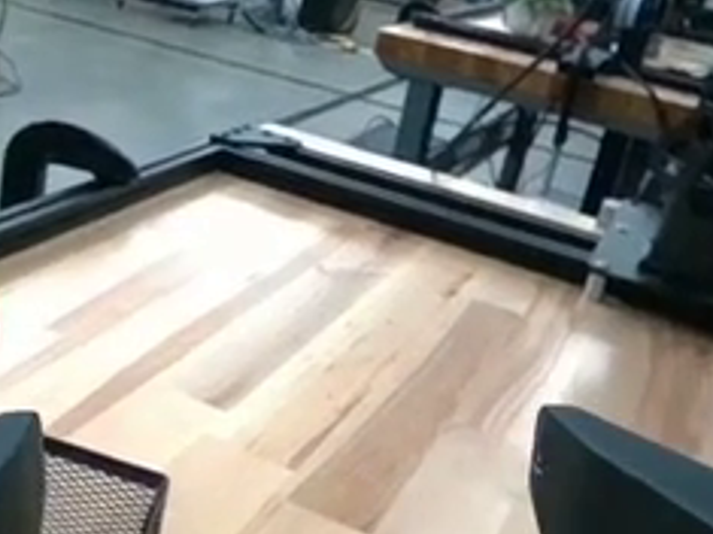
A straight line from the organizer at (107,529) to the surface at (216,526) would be 7 centimeters long.
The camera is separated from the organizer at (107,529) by 33 centimeters.
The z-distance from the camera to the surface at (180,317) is 56 centimeters.
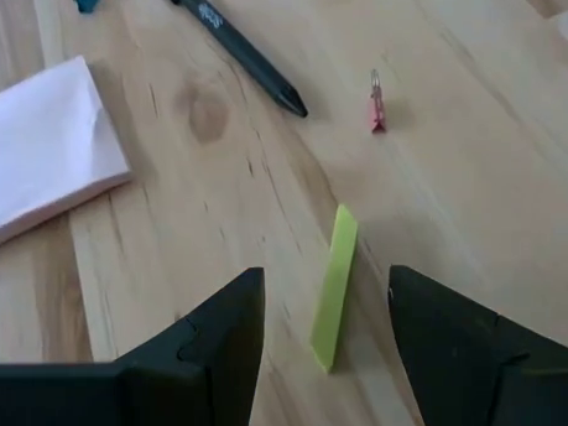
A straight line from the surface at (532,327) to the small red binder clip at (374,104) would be 10 centimeters long.
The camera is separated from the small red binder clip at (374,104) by 16 centimeters.
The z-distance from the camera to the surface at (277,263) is 14 centimeters.
